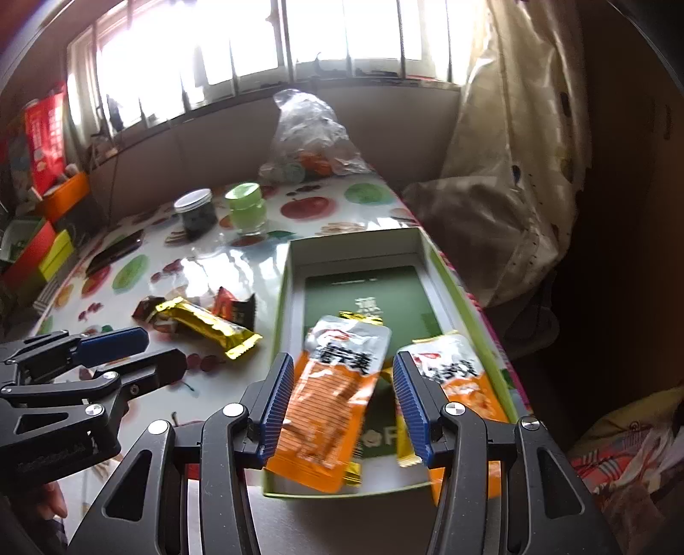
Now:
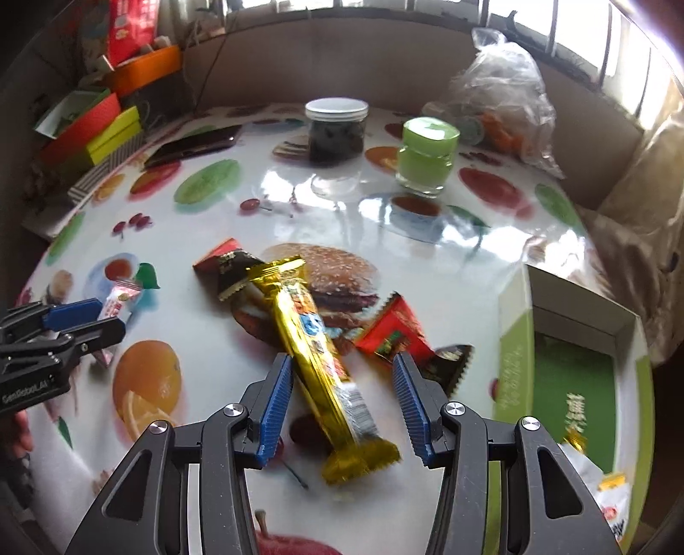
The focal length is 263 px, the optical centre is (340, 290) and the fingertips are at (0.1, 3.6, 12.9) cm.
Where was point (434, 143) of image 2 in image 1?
[243, 200]
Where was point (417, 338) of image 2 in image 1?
[230, 299]
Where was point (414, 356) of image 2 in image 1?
[230, 308]
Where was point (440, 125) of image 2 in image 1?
[248, 186]
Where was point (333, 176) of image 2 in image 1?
[201, 244]
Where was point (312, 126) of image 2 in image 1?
[182, 217]
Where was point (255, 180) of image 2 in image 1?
[157, 262]
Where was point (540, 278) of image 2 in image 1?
[306, 244]
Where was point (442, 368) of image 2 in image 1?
[241, 308]
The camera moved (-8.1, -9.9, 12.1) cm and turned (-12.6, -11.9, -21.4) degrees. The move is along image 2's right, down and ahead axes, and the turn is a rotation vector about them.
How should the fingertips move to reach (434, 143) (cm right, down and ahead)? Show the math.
In image 1: (243, 200)
Lens distortion: too large to triangulate
Depth by eye ~ 18.9 cm
Right of the camera ~ 8.0 cm
Down from the camera ~ -12.6 cm
Offset = (right, down, depth) - fingertips = (8.0, -12.6, 18.9) - (0.1, 3.6, 12.9) = (7.9, -16.2, 6.0) cm
Between the fingers? no
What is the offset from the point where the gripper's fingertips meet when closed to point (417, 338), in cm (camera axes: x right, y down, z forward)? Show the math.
In image 1: (230, 299)
Lens distortion: small
Corrected for the turn = (230, 299) rotated by (12.6, 11.9, 21.4) degrees = (301, 213)
Shift in y = 213 - 338 = -125 px
Pixels from centre = 213 - 290 = -77 px
Depth = (focal length * move down - pixels from centre * move ahead) / shift = (263 * (-9.9) - (-77) * 12.1) / (-125) = (-2603.7 - (-931.7)) / (-125) = -1672 / (-125) = 13.4 cm
Right of the camera ~ 4.1 cm
Down from the camera ~ 2.5 cm
Offset = (right, down, depth) - fingertips = (4.1, 2.5, 13.4) - (0.1, 3.6, 12.9) = (4.0, -1.1, 0.5) cm
Between the fingers? maybe
